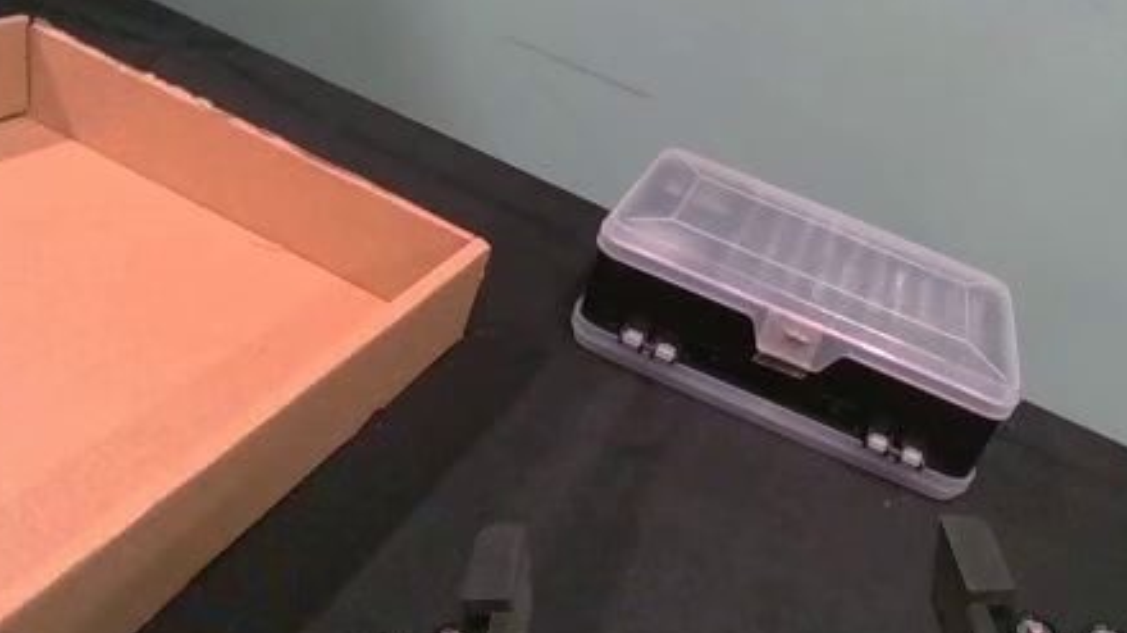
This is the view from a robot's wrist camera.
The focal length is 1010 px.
The longest measurement of the box seen at 787,313 is around 15.2 centimetres.
